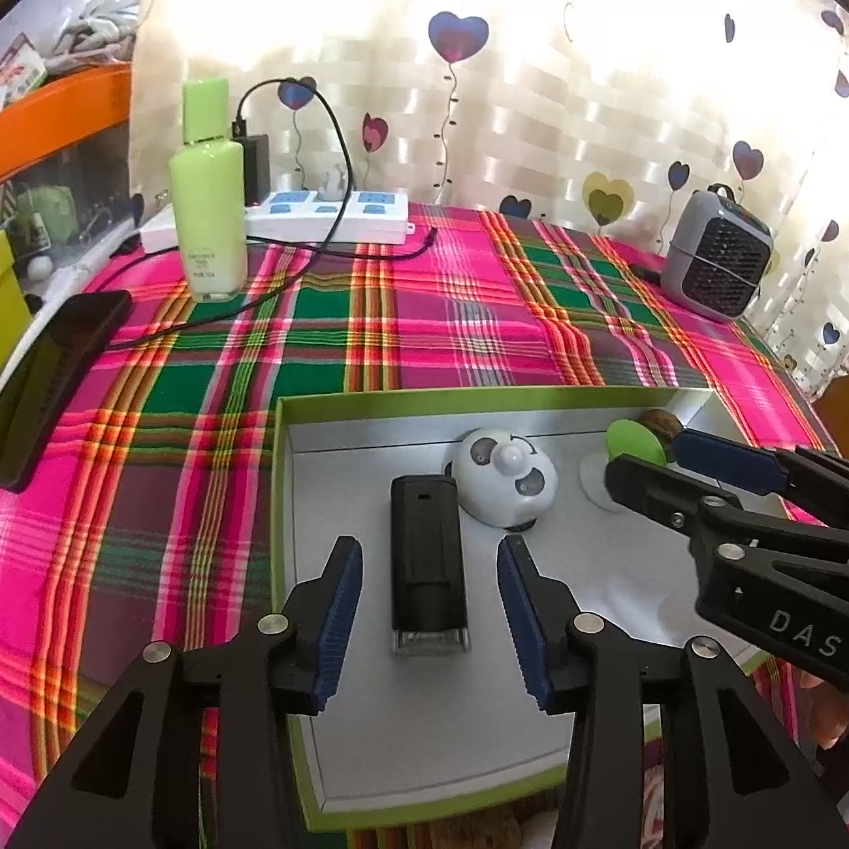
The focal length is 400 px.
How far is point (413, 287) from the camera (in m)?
0.272
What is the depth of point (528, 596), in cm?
8.9
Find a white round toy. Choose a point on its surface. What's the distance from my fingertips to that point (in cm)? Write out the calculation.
Where the fingertips would meet: at (428, 549), depth: about 13.1 cm
White round toy: at (505, 475), depth: about 15.8 cm
Forward = object depth - fingertip depth = 15.8 - 13.1 = 2.7 cm
Right of the fingertips: about 3.1 cm
Down from the fingertips: about -2.2 cm
Straight-line distance = sqrt(forward^2 + right^2 + down^2) = sqrt(2.7^2 + 3.1^2 + (-2.2)^2) = 4.7 cm
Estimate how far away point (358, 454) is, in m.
0.176
